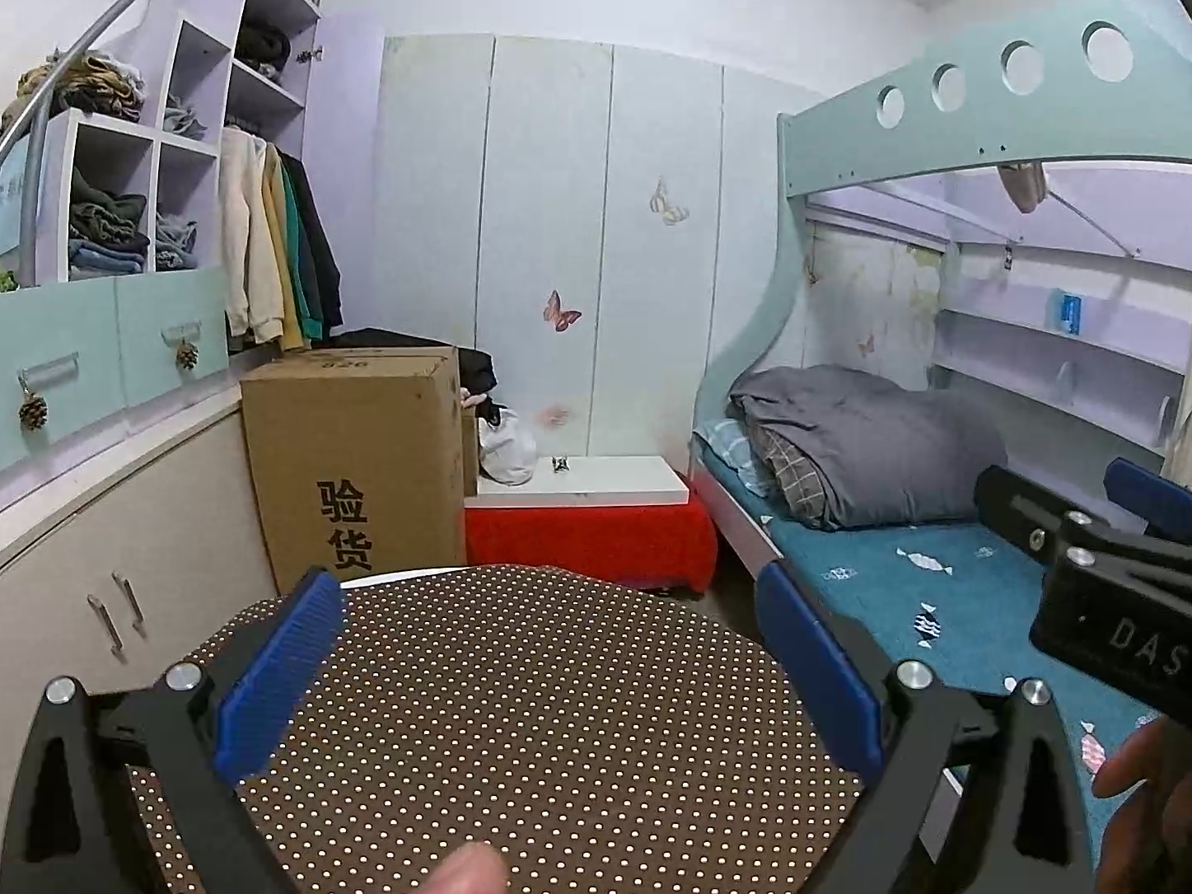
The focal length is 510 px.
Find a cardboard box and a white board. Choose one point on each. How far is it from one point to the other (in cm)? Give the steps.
Cardboard box: at (357, 441), depth ≈ 97.8 cm
White board: at (544, 180), depth ≈ 151.9 cm
Difference across the image ≈ 90.9 cm
Depth difference = 151.9 − 97.8 = 54.1 cm
Distance = √(difference across the image² + depth difference²) = √(90.9² + 54.1²) = 105.8 cm
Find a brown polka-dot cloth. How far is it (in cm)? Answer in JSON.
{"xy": [645, 768], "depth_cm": 29.3}
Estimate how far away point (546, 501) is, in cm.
149.1
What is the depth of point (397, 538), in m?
1.057
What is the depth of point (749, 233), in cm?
159.1
